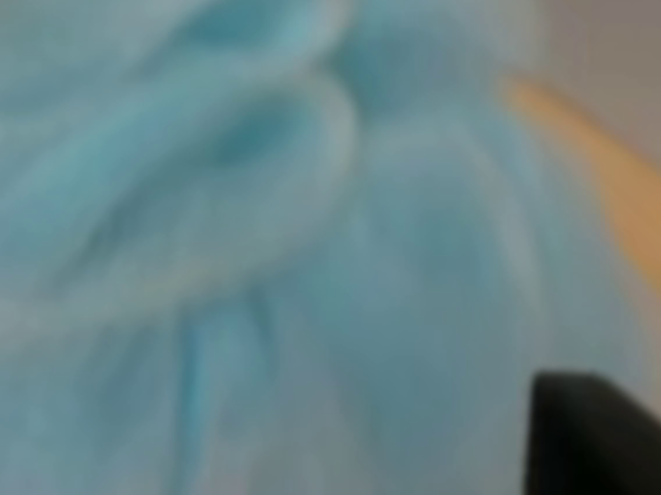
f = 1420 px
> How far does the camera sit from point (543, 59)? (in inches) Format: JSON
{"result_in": 24.6}
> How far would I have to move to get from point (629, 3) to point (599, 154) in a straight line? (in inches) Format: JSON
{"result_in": 3.9}
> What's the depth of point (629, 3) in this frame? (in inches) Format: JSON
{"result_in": 21.8}
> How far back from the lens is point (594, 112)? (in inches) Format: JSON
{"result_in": 24.6}
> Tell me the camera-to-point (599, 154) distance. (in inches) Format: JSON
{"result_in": 25.1}
